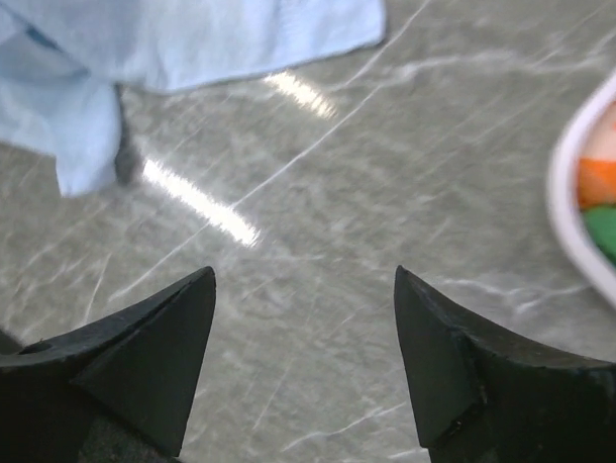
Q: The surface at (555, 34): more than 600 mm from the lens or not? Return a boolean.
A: false
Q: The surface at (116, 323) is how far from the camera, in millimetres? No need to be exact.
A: ~93 mm
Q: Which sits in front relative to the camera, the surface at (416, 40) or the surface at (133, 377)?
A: the surface at (133, 377)
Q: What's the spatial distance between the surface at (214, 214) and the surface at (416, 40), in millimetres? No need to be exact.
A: ~228 mm
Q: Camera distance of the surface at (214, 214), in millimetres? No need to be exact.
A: ~367 mm
